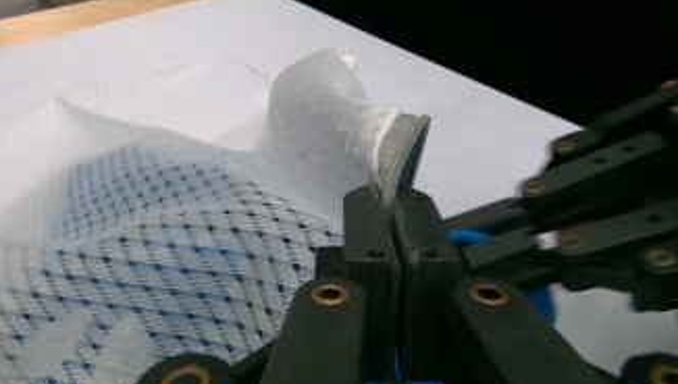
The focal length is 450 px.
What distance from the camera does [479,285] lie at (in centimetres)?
7.2

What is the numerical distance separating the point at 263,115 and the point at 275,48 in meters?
0.11

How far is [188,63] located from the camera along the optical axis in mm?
368

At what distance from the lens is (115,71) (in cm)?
34.5

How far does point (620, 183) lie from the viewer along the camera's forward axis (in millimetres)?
154

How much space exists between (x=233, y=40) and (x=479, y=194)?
0.26m

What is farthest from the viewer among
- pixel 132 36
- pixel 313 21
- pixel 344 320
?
pixel 313 21

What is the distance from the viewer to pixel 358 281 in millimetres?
78

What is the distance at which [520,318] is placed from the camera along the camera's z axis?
0.06 meters

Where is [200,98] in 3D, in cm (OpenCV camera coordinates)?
(-10.3, -6.9, 33.5)

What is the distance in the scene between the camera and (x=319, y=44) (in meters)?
0.43

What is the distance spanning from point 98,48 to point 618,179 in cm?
37.7

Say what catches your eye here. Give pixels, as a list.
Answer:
- white mesh laundry bag (134,250)

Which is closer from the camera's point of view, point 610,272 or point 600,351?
point 610,272

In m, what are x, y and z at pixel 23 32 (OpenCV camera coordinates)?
(-0.280, -0.142, 0.398)

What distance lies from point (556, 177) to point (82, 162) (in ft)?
0.81

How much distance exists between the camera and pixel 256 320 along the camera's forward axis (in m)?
0.17

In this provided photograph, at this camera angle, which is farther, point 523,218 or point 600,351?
point 600,351
